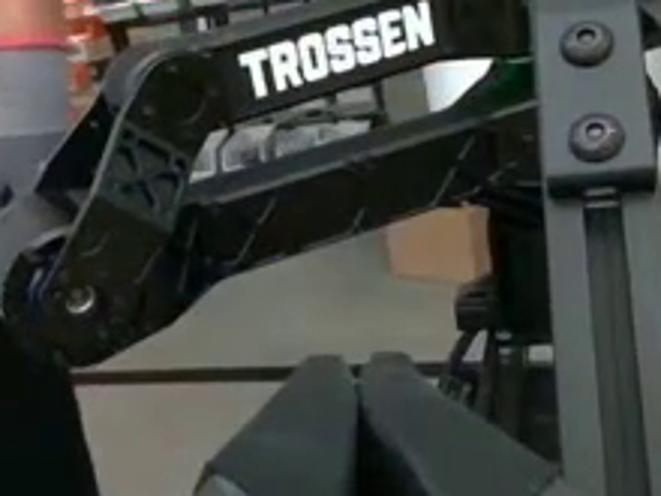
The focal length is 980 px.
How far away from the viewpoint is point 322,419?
87 millimetres

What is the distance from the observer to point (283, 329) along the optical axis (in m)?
2.189

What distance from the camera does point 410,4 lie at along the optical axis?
25.3 cm

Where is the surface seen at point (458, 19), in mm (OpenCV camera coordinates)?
(33, -60, 255)

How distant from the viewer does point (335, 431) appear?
0.277 ft

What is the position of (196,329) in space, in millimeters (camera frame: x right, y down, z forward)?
(-316, 188, 2255)

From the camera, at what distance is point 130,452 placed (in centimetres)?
180.8

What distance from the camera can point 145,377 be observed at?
207.1cm

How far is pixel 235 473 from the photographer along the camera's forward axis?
0.246 feet

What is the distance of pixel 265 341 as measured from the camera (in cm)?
215.2

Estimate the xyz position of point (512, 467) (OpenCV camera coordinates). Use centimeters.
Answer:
(1.4, 1.7, 7.9)

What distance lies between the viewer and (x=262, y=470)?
0.076 metres
